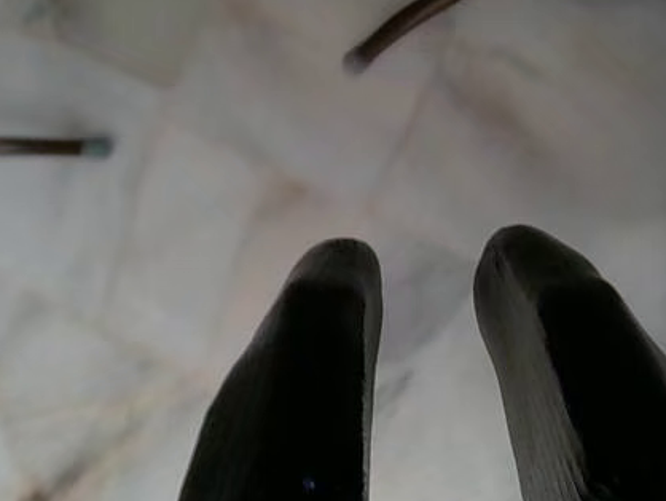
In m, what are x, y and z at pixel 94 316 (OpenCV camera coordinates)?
(-0.291, 0.079, 0.822)

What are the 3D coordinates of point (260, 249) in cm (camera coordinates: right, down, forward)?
(-8.3, -0.2, 74.9)

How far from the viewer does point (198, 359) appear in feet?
2.54

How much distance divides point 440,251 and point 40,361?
523mm

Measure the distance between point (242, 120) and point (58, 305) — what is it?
329 millimetres

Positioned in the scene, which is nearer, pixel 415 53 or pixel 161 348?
pixel 415 53

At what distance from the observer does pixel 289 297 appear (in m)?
0.09

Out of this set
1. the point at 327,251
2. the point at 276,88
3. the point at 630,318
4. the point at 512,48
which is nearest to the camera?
the point at 630,318

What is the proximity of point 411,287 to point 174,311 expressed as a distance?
290mm

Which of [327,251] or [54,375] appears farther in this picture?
[54,375]

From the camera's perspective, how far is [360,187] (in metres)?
0.71

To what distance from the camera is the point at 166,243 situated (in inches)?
31.24

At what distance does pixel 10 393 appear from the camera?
2.815 feet

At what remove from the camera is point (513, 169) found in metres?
0.65

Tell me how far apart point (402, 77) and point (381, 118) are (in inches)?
2.01

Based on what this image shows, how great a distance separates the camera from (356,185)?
0.71 metres

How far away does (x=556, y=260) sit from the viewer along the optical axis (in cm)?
8.0

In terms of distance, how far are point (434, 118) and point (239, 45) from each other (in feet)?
0.87

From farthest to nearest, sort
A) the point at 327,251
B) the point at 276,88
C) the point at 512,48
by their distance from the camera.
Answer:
the point at 276,88 → the point at 512,48 → the point at 327,251

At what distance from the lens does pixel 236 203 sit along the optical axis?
30.13 inches

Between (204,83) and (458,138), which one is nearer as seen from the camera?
(458,138)

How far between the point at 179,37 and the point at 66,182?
23.1cm

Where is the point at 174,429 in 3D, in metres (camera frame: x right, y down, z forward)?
(-0.185, 0.208, 0.786)
